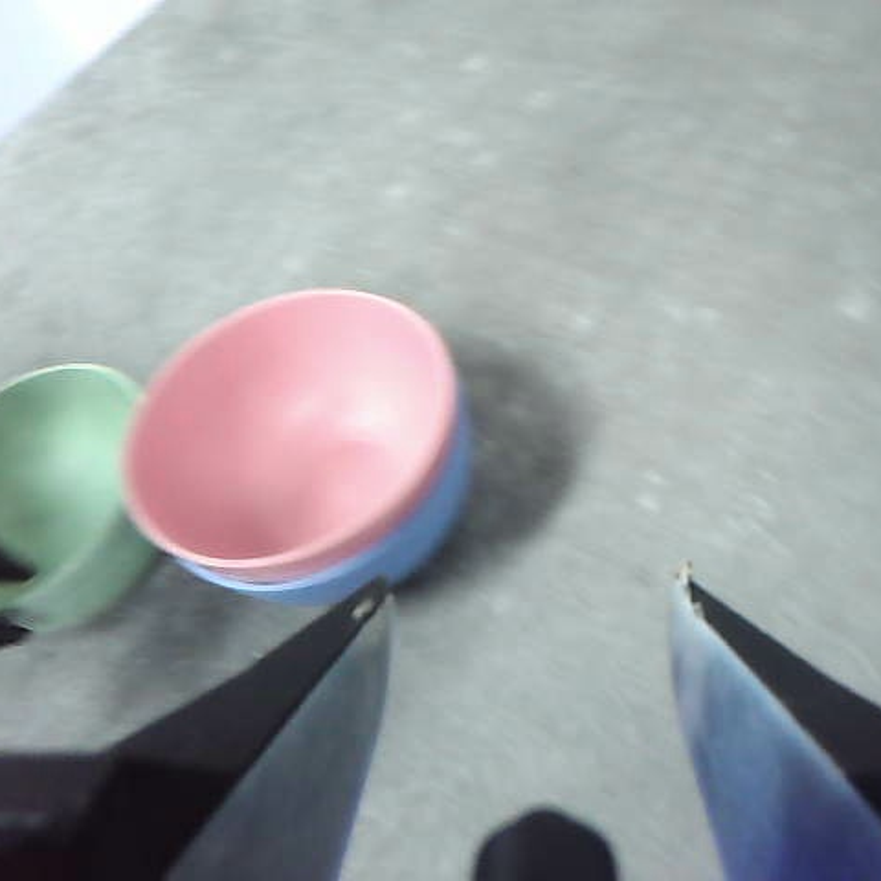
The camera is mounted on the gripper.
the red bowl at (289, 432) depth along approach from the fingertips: 28.8 centimetres
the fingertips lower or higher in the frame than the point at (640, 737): higher
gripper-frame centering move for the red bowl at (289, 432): 12.6 centimetres left / 8.1 centimetres down
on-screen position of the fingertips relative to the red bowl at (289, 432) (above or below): below
